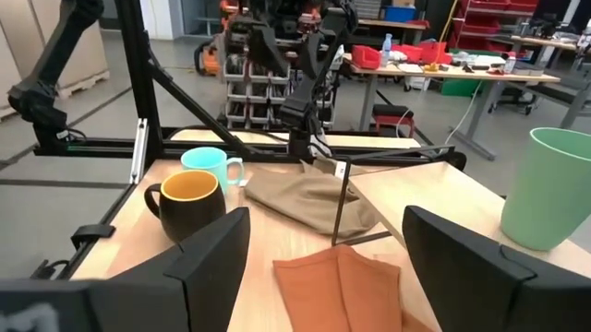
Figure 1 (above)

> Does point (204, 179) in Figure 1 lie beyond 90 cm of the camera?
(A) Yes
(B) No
(B) No
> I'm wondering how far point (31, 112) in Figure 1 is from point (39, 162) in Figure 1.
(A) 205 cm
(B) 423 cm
(A) 205 cm
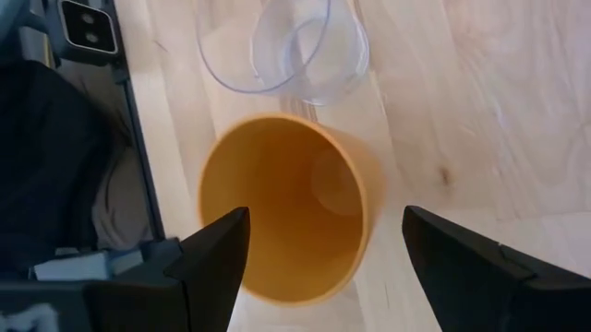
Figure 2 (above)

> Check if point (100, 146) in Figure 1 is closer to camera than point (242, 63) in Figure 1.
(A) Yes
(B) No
(A) Yes
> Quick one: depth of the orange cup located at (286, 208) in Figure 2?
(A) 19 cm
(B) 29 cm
(A) 19 cm
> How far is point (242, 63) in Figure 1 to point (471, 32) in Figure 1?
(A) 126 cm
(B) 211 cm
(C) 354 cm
(C) 354 cm
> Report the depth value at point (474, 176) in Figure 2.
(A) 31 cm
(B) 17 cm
(B) 17 cm
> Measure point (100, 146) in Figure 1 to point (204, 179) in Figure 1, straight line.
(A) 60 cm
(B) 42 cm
(B) 42 cm
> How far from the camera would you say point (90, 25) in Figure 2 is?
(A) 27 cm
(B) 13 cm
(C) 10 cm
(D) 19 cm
(A) 27 cm
